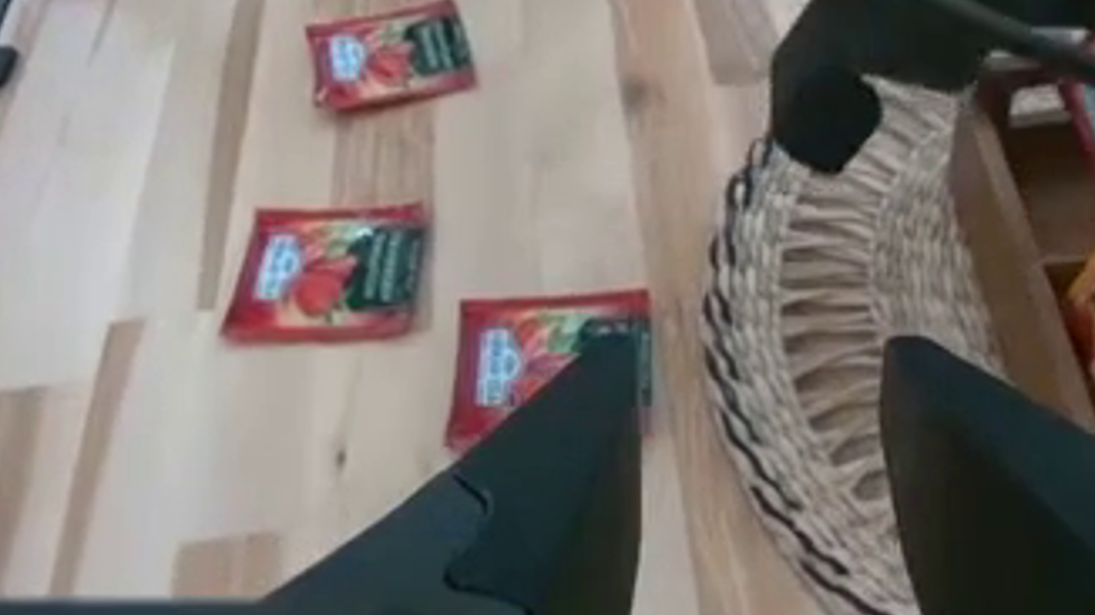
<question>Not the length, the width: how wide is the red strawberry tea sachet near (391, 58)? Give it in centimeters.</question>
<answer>7.4 cm</answer>
